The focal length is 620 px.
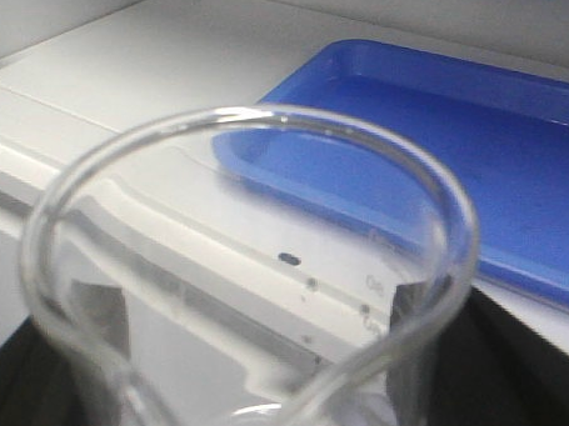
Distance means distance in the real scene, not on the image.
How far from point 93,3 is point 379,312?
537 mm

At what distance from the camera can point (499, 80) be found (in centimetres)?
54.5

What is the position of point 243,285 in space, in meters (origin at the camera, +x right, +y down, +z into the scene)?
(-0.024, 0.041, 0.356)

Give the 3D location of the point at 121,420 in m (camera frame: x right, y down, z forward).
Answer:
(-0.023, 0.029, 0.090)

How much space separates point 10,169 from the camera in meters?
0.47

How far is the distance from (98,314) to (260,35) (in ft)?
2.02

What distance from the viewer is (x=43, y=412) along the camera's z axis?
0.262ft

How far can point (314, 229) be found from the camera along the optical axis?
0.38 m

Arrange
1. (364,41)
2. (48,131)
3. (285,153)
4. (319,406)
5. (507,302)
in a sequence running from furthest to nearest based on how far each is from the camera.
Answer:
(364,41)
(48,131)
(285,153)
(507,302)
(319,406)

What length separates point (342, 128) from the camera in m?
0.12

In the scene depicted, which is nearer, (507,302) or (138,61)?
(507,302)

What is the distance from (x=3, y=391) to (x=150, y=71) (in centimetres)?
55.3

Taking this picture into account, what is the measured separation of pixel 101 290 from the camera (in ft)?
0.35

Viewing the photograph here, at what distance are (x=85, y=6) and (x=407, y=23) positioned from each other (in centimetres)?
36.7

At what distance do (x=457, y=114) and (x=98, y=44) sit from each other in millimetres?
379

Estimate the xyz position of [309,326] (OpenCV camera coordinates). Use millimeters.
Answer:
(13, 60, 332)

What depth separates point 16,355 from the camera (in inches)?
3.49

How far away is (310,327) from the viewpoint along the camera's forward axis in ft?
1.09

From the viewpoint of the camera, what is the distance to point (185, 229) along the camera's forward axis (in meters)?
0.38

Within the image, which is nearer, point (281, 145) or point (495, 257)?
point (495, 257)

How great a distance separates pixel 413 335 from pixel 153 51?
0.60 meters

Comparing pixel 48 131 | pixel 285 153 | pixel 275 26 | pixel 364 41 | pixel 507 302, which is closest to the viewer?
pixel 507 302

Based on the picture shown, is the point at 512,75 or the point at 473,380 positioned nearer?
the point at 473,380
